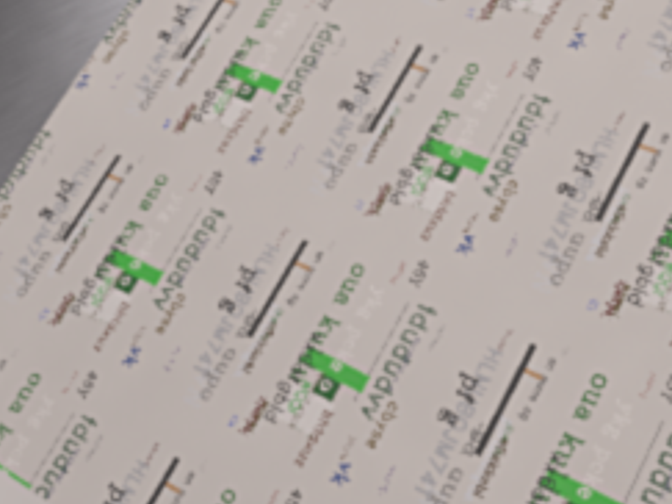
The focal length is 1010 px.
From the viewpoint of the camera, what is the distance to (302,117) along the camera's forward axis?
0.308m

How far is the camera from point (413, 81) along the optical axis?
304 millimetres

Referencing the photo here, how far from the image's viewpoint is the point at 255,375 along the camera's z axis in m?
0.279

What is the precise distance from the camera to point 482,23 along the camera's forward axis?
12.08 inches

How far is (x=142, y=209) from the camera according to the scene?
307 millimetres
